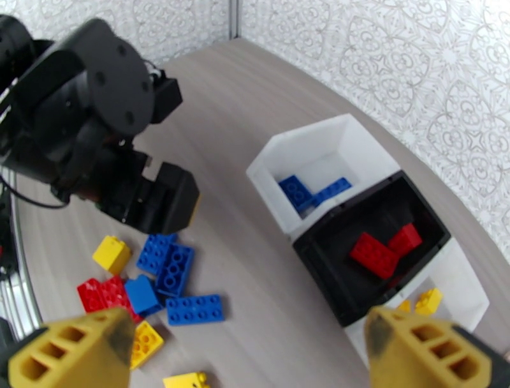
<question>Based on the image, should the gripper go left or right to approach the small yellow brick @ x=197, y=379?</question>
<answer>left</answer>
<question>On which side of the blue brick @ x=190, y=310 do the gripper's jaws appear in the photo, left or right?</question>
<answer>right</answer>
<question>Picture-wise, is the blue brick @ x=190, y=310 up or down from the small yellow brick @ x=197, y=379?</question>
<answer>up</answer>
